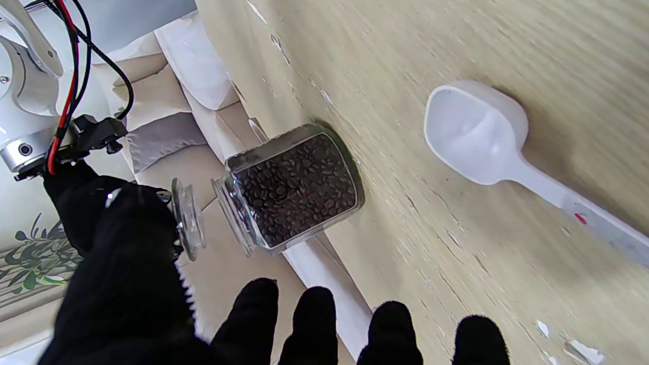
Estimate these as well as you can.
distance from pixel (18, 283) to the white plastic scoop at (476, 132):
0.893 metres.
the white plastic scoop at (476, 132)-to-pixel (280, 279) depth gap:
0.537 metres.
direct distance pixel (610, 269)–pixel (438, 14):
0.136 metres.
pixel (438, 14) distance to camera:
0.175 metres.
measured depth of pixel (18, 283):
0.678 metres.
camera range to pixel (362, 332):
0.618 metres.
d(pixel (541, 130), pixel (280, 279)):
0.615 metres.
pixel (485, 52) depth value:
0.160 metres.
